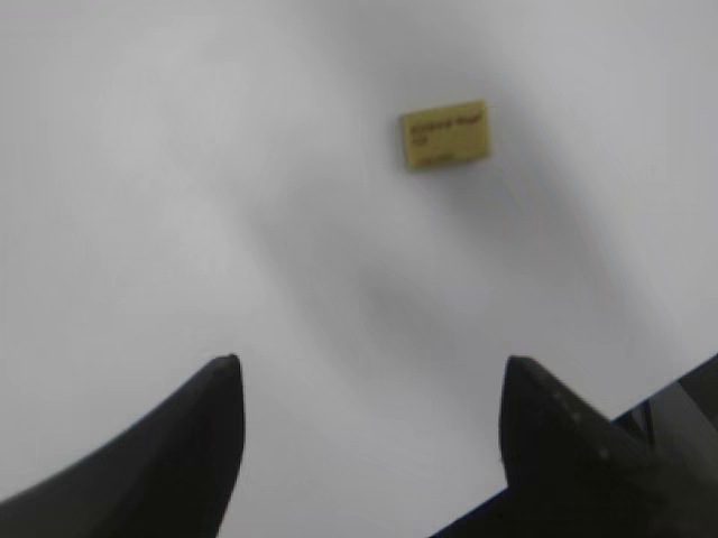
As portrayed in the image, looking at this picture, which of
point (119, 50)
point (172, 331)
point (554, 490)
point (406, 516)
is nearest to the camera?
point (554, 490)

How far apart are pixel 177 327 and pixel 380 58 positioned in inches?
5.32

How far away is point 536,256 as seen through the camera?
232 mm

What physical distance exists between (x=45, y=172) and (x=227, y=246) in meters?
0.073

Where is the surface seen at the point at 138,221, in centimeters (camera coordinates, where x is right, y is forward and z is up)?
(-8.7, 21.8, 1.1)

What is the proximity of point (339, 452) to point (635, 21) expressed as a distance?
214 millimetres

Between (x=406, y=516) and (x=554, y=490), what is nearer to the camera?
(x=554, y=490)

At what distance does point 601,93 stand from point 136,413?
23.1cm

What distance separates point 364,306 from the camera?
232mm

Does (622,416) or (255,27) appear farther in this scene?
(622,416)

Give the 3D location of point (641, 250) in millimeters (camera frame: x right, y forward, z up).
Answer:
(119, 234, 0)

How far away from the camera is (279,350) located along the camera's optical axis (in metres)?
0.234

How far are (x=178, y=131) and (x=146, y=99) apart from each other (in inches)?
0.64

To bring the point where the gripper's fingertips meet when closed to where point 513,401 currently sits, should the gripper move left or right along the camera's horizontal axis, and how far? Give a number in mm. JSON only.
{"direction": "right", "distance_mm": 28}

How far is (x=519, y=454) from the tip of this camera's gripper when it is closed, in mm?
31

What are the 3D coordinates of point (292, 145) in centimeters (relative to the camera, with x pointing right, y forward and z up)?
(-2.6, 21.5, 4.1)

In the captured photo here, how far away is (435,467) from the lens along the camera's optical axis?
0.827 feet

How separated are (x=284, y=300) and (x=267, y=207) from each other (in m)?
0.039

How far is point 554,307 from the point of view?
0.237m

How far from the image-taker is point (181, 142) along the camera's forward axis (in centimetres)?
21.3

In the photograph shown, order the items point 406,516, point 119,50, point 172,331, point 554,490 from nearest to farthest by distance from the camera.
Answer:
point 554,490 < point 119,50 < point 172,331 < point 406,516

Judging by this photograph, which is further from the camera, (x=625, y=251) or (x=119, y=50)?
(x=625, y=251)

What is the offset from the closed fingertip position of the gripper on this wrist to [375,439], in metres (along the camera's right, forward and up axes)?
(0.005, 0.127, -0.049)

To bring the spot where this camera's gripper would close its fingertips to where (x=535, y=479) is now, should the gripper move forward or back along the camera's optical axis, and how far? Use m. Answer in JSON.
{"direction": "back", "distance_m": 0.020}

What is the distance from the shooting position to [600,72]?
0.217m

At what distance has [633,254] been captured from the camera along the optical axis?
0.234m

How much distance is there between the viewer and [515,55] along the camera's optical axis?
213 mm
